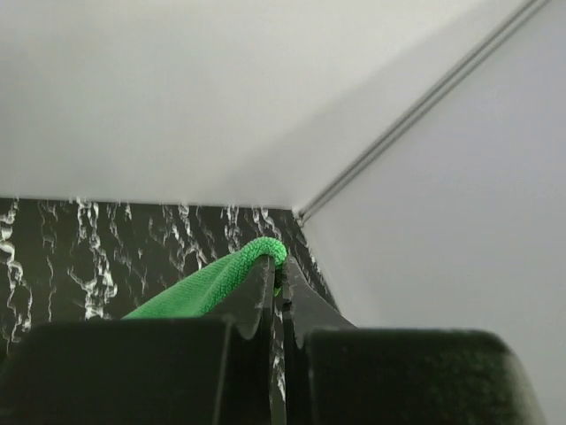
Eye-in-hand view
- Can you tell how far pixel (x=177, y=252) is from the camera? Roughly is fine.
- 762 millimetres
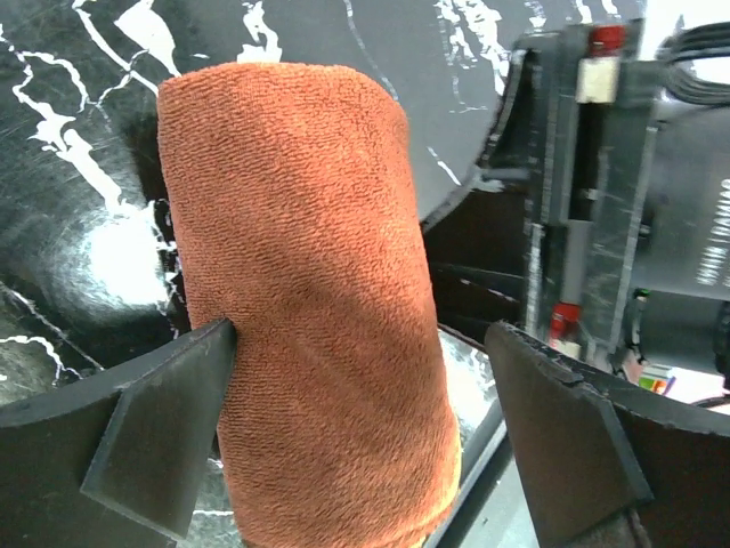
- Can you tell how far the rolled brown towel at (x=308, y=285) is from the camera? Roughly is fine.
- 130 millimetres
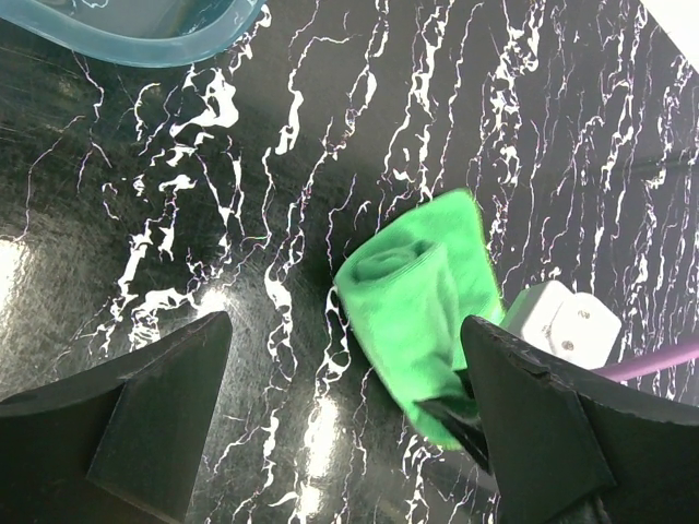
- Can you tell how far the green towel at (x=410, y=306) is from the camera? Roughly is fine.
- 305 millimetres
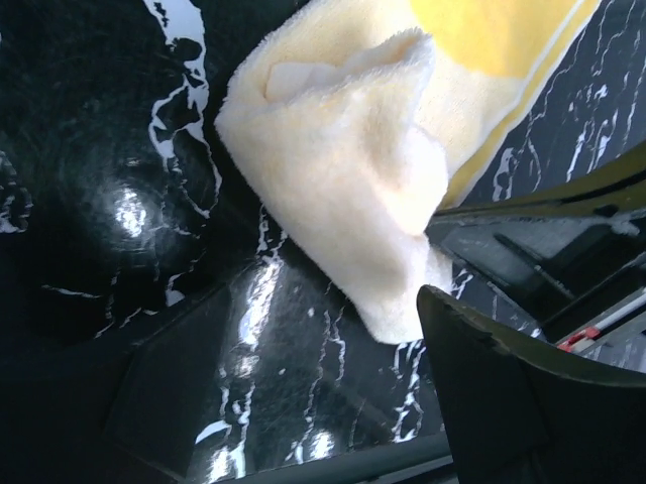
- Can you tell how far the yellow towel at (x=333, y=171) is from the camera? Roughly is fine.
- 130 millimetres
